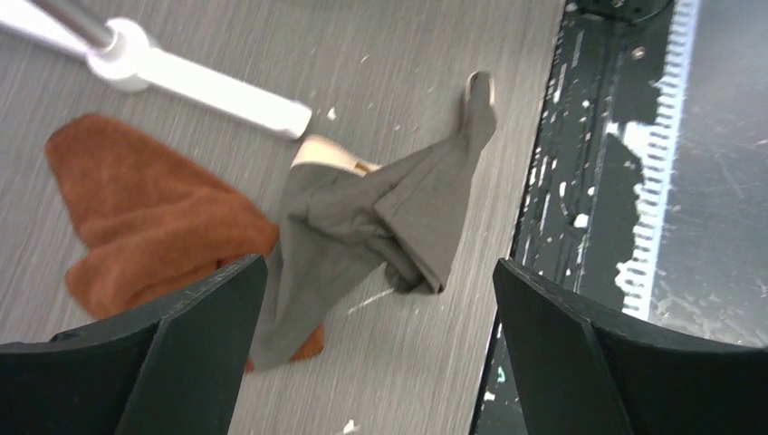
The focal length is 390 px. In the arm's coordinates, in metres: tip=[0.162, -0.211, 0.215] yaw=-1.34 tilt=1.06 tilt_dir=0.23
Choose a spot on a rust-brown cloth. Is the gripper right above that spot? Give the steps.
Rust-brown cloth: pixel (167, 224)
Spot straight below the gripper: (381, 281)
Gap right in the picture ≈ -0.165 m
Gap up in the picture ≈ 0.042 m
Picture right, in the arm's axes = (cos(yaw), sin(yaw)) = (cos(-1.34), sin(-1.34)) = (0.229, -0.973)
Picture up, in the arm's axes = (-sin(yaw), cos(yaw)) = (0.973, 0.229)
Move = gap right × picture right + gap up × picture up = -0.165 × (0.229, -0.973) + 0.042 × (0.973, 0.229) = (0.003, 0.170) m
Goal = tip + move = (0.162, -0.211) + (0.003, 0.170) = (0.165, -0.041) m
Distance to move = √(0.003² + 0.170²) = 0.170 m
Lined up (within 0.02 m)? 0.170 ≥ 0.02, so no
